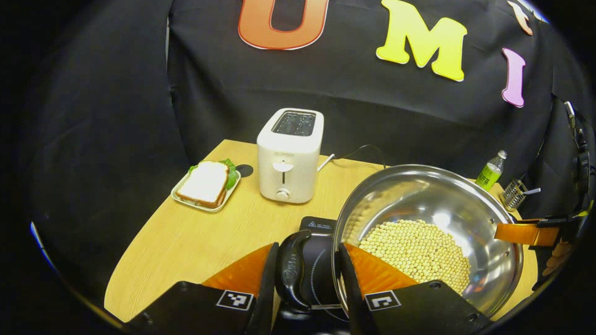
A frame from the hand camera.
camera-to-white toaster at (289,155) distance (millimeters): 336
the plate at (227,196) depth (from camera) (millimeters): 387
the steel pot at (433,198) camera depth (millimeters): 214
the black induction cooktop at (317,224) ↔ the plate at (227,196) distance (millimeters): 196
